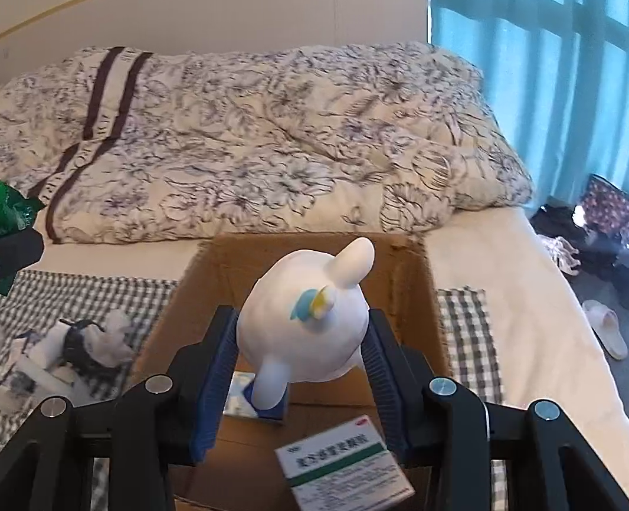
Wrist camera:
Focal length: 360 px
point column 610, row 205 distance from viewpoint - 1348 mm.
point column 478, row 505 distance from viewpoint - 46 mm.
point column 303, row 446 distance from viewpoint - 245 mm.
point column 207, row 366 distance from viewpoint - 84 mm.
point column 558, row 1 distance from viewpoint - 902 mm.
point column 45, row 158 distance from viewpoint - 785 mm.
